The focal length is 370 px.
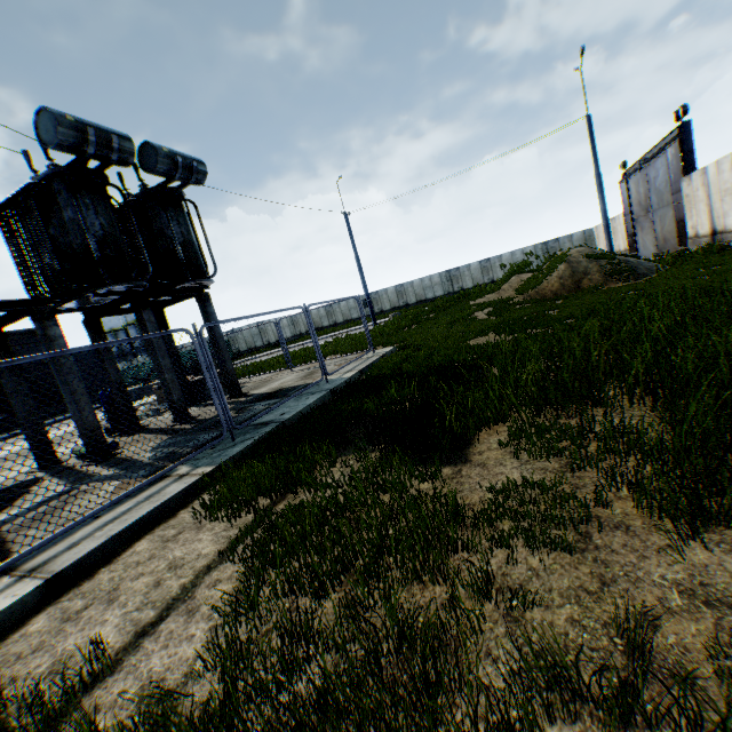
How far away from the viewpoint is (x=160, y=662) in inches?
94.7

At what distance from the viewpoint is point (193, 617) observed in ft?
9.00

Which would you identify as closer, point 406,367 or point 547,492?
point 547,492

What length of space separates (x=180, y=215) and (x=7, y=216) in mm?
3889

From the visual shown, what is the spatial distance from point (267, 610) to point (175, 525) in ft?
8.05

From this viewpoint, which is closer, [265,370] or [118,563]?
[118,563]

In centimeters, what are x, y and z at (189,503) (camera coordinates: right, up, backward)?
(-235, -183, -487)

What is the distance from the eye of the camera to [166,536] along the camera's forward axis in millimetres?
4121

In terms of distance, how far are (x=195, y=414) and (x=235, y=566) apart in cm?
860

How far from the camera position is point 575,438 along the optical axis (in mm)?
3676

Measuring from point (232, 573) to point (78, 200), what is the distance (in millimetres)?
9390

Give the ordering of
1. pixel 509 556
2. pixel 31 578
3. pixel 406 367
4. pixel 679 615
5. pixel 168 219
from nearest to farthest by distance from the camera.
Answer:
pixel 679 615
pixel 509 556
pixel 31 578
pixel 406 367
pixel 168 219

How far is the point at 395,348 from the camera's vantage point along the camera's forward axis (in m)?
13.8

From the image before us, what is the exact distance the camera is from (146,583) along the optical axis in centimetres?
333

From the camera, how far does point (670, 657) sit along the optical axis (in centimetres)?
165

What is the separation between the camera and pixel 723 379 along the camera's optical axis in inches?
142

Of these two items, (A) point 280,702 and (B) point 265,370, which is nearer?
(A) point 280,702

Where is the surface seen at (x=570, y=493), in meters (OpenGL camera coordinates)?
(1.65, -1.03, -2.96)

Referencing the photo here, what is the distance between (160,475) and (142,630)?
2.92m

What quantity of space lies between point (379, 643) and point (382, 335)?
14659 mm

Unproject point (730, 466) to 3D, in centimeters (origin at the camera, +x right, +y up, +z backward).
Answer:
(252, -69, -254)

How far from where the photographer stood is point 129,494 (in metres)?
4.90

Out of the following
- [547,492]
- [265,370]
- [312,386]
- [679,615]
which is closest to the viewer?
[679,615]
